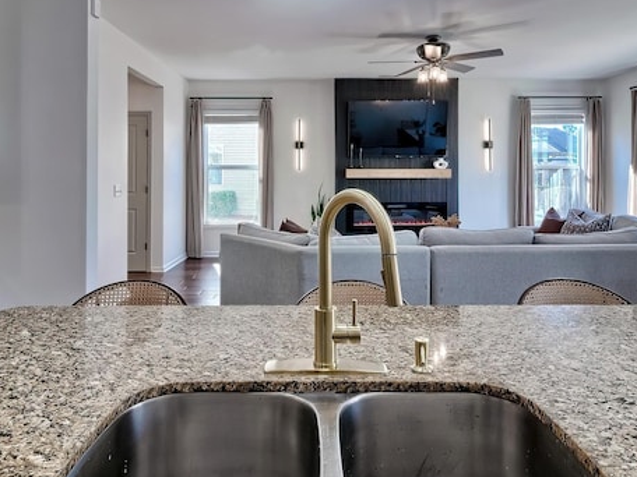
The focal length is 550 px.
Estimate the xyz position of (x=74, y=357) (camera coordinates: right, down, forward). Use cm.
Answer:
(-46, 22, 104)

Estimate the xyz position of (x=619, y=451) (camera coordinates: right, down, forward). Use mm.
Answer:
(357, 252, 635)

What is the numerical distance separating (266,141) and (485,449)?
727cm

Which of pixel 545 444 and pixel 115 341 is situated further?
pixel 115 341

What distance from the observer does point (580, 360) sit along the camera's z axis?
993 mm

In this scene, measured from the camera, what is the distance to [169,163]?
23.5ft

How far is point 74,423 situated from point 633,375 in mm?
870

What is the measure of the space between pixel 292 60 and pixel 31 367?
616cm

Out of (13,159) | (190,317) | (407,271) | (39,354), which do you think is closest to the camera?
(39,354)

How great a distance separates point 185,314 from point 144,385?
53 cm

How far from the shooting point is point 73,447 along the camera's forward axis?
67 centimetres

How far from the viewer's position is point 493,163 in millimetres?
7904

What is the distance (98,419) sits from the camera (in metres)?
0.76

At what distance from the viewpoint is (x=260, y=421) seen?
0.89 m

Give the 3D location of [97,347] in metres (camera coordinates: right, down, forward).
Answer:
(-0.44, 0.22, 1.10)

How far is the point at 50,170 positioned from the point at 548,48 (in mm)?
5378

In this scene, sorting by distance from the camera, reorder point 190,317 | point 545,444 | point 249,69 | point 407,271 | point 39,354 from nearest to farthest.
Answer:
point 545,444, point 39,354, point 190,317, point 407,271, point 249,69

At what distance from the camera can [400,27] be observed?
5.27 metres

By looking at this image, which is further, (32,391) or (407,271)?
(407,271)

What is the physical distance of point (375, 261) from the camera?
339 centimetres

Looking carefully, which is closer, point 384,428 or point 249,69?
point 384,428

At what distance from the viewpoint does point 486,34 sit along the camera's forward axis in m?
5.52

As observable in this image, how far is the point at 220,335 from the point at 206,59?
5984mm
